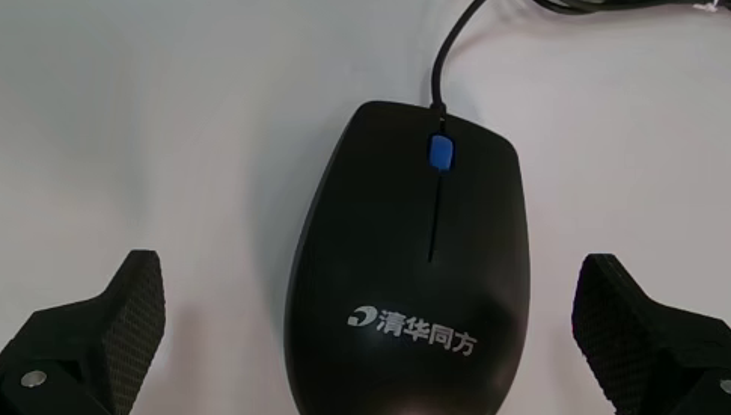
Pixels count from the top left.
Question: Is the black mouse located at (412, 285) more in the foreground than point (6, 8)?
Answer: Yes.

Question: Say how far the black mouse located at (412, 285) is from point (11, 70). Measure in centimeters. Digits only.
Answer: 14.5

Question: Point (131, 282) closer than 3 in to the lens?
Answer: No.

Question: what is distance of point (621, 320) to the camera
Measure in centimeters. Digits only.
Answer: 13.0

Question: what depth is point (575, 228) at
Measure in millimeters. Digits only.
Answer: 226

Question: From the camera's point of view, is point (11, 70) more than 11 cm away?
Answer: Yes.

